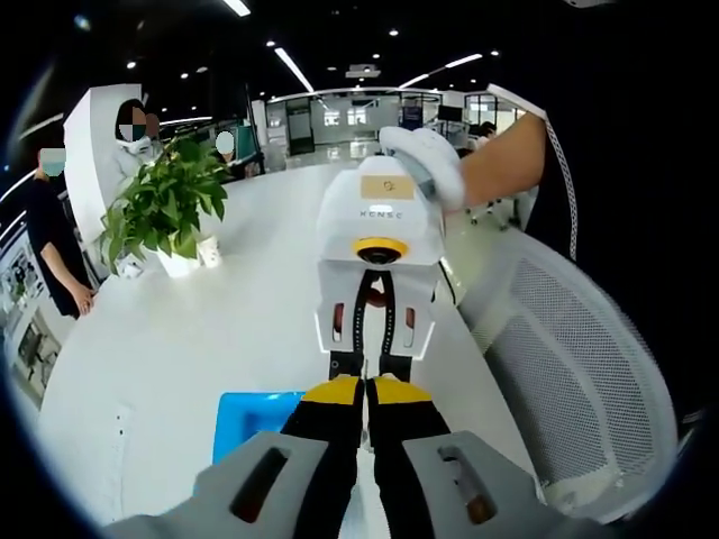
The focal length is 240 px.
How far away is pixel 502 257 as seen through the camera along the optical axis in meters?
0.31

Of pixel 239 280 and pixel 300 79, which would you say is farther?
pixel 300 79

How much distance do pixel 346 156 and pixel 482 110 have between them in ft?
11.43

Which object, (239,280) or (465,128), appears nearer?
(239,280)

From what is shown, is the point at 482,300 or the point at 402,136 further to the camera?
the point at 482,300

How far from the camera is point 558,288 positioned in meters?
0.23

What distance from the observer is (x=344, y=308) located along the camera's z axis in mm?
162

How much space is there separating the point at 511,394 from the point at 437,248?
28.4 centimetres

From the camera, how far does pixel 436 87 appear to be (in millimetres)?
4266

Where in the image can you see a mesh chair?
[562,372]

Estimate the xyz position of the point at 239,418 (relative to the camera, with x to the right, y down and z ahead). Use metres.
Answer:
(-0.151, 0.181, 0.217)

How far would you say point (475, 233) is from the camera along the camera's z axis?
208.7cm

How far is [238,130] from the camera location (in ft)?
3.91

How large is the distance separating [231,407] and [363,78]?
233.69 inches

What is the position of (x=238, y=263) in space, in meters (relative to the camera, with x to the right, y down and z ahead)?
(-0.311, -0.017, 0.529)

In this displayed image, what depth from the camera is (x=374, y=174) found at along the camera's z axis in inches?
4.33

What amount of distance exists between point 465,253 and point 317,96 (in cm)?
500.3

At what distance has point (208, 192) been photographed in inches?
16.46
